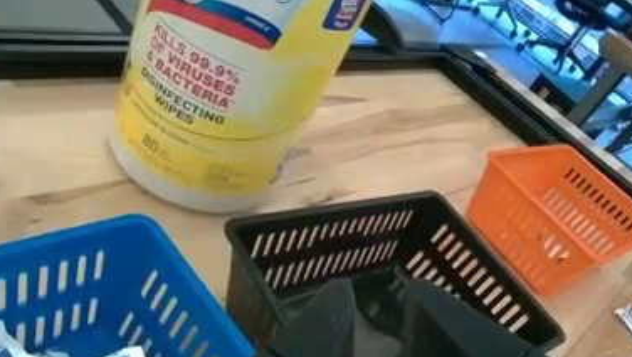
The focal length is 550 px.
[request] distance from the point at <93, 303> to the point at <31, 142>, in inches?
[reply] approximately 5.2 inches
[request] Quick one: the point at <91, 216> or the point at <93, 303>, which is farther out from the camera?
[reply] the point at <91, 216>
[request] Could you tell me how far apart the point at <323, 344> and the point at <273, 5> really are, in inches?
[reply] approximately 7.9 inches
